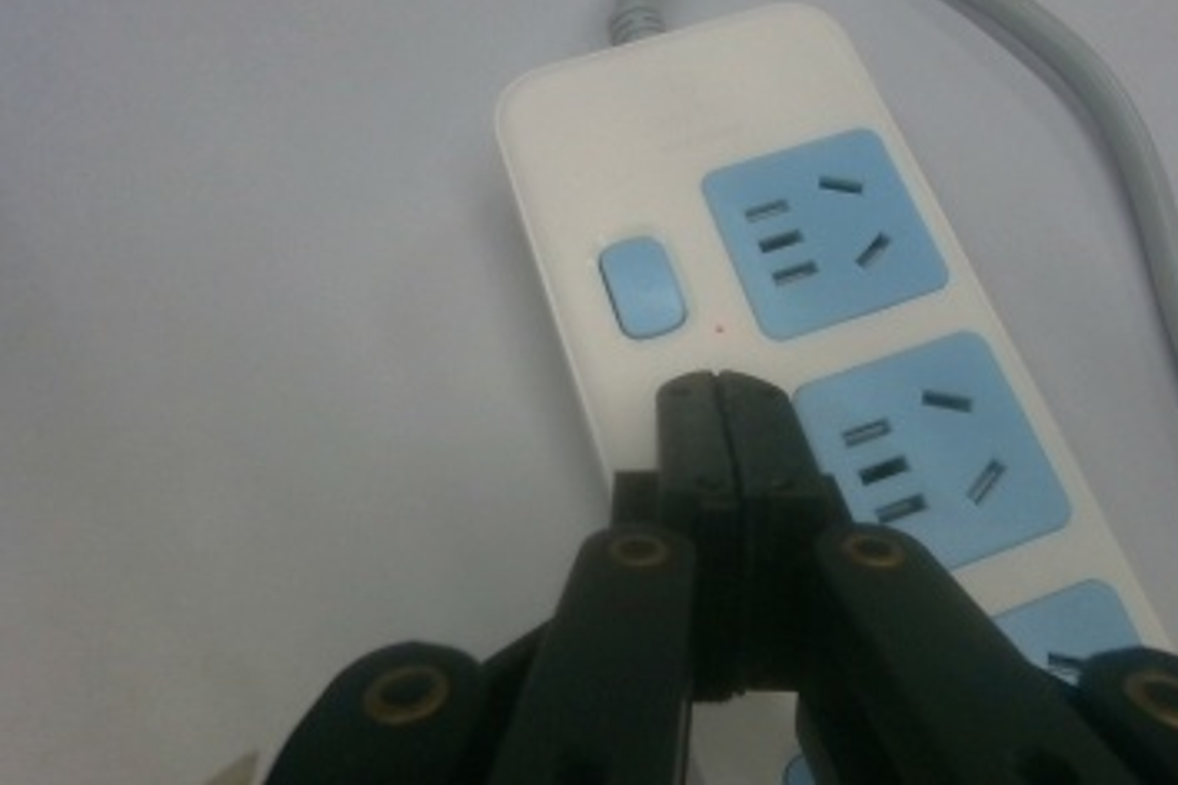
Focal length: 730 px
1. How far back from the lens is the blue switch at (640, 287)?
12.2 centimeters
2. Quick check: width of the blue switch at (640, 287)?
1.1 centimeters
